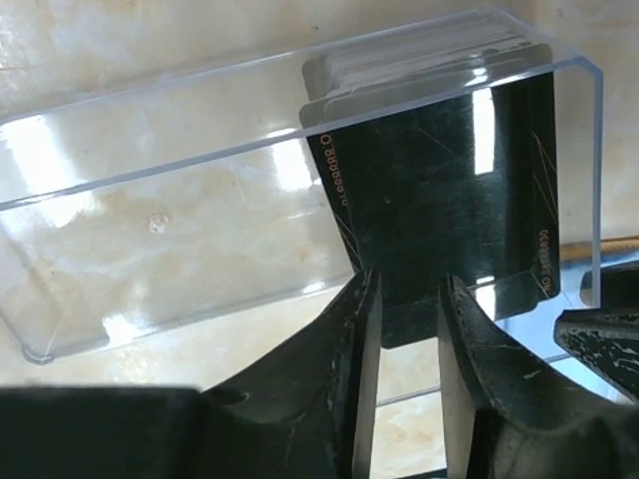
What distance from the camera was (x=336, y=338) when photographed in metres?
0.102

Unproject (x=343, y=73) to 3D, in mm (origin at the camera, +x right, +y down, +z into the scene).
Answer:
(7, -46, 161)

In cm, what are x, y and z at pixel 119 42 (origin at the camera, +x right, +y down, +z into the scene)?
(-5.7, -5.7, 17.5)

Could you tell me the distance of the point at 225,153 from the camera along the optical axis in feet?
0.643

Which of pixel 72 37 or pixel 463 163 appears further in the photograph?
pixel 72 37

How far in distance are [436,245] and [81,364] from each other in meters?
0.153

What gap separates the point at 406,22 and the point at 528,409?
13.8 centimetres

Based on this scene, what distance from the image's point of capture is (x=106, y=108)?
18.6 cm

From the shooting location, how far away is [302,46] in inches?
7.02

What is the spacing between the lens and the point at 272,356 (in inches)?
3.76

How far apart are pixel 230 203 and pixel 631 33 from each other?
0.485 ft

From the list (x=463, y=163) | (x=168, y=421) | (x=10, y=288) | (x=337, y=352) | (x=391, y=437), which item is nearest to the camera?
(x=168, y=421)

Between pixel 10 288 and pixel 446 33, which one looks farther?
pixel 10 288

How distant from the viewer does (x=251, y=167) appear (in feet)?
0.654

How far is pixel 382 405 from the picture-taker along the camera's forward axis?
0.882 feet

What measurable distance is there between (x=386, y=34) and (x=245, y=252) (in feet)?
0.301

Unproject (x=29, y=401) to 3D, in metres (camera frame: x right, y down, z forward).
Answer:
(-0.017, 0.009, 0.037)

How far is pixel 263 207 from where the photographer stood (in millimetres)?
208

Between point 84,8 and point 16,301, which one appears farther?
point 16,301

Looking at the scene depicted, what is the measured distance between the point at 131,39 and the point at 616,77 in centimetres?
15.7

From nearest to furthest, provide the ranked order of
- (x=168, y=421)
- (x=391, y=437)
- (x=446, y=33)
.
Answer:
(x=168, y=421) → (x=446, y=33) → (x=391, y=437)

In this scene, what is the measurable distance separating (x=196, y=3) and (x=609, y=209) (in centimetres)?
16.7

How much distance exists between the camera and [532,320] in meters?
0.184
